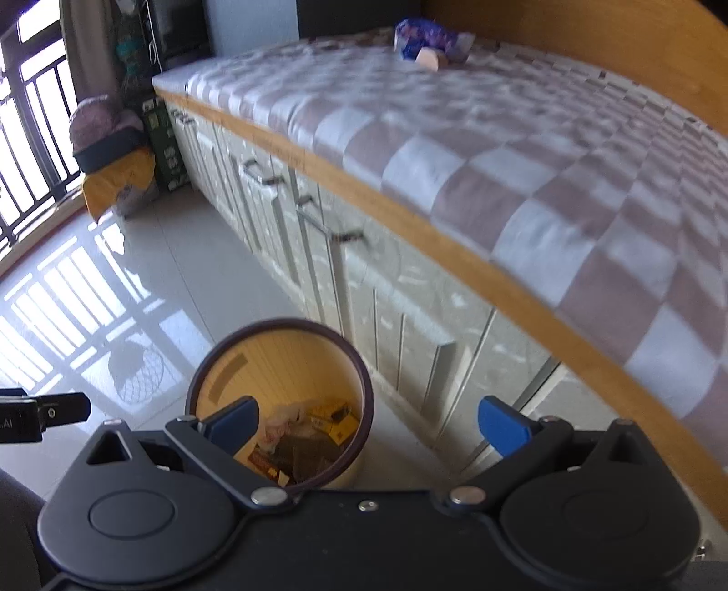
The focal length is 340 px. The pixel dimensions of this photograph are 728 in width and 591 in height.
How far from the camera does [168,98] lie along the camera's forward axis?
2.300 ft

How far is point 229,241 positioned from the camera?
993mm

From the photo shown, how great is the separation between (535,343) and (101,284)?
1.313 metres

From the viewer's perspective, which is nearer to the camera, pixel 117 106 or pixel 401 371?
pixel 401 371

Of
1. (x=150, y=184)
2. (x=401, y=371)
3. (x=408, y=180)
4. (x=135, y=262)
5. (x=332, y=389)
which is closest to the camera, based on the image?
(x=408, y=180)

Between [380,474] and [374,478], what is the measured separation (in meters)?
0.013

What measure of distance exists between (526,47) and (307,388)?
32.57 inches

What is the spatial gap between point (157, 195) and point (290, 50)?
1100mm

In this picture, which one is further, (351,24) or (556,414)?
(351,24)

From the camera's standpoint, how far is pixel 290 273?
62.5 centimetres

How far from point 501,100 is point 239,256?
86.5cm

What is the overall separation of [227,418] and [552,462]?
97mm

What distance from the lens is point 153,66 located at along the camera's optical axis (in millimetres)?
999

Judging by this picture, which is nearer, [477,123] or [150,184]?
[477,123]

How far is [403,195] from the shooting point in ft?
0.595

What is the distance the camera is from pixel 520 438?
91mm

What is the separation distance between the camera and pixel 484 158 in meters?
0.165

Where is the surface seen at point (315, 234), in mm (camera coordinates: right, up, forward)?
(-72, 104, 423)

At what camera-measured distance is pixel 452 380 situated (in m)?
0.341

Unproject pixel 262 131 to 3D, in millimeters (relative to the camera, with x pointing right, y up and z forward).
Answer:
(-111, 187, 294)

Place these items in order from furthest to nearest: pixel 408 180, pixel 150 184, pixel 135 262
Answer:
pixel 150 184 → pixel 135 262 → pixel 408 180

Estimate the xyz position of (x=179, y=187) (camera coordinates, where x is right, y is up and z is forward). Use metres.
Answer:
(-0.860, 0.570, 1.261)

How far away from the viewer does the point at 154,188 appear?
3.852 ft
